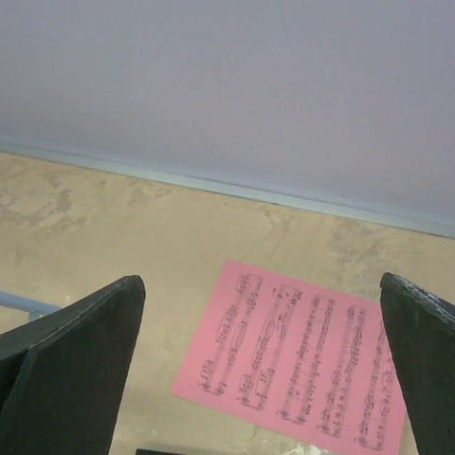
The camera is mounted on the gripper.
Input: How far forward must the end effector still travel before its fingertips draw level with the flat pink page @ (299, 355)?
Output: 0.182 m
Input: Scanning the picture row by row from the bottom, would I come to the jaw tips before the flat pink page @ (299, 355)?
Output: no
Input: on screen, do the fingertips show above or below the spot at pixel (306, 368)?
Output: above
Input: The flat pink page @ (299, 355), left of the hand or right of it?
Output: right
